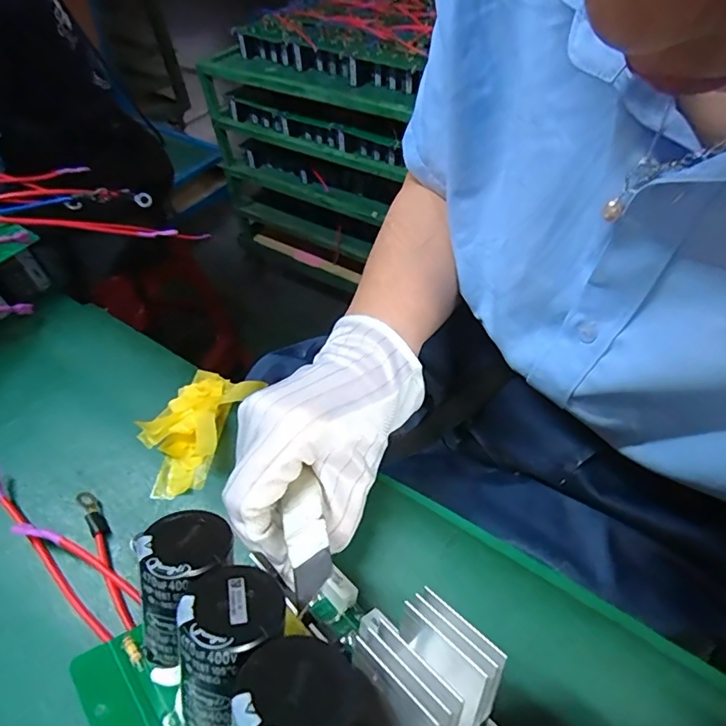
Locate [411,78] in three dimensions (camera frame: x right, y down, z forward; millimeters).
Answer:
(92, -543, 945)

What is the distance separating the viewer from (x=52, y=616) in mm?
250

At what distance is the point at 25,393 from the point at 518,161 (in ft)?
1.16

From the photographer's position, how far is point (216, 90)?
1.16 metres

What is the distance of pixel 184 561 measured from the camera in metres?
0.18

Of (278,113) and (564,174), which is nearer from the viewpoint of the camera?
(564,174)

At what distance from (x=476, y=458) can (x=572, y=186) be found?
8.71 inches

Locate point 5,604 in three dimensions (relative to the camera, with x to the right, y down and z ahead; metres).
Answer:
(-0.186, 0.125, 0.257)

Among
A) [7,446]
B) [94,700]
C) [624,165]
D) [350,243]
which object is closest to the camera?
[94,700]

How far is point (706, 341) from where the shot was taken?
0.23 meters

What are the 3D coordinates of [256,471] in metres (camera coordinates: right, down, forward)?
(-0.047, 0.048, 0.220)

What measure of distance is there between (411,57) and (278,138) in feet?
1.20

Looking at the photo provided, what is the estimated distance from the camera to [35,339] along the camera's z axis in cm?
37.4

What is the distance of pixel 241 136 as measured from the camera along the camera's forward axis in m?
1.24

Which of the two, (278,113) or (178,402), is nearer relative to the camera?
(178,402)

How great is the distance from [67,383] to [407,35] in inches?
37.86

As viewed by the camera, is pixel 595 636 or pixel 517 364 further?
pixel 517 364

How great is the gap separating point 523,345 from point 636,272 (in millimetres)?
86

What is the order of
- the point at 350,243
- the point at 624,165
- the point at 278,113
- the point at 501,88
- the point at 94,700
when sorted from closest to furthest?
1. the point at 94,700
2. the point at 624,165
3. the point at 501,88
4. the point at 278,113
5. the point at 350,243

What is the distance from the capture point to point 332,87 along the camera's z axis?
3.328 feet

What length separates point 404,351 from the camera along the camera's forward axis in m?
0.29

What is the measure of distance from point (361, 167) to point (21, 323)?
2.654ft

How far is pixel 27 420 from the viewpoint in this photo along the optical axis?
0.33 metres
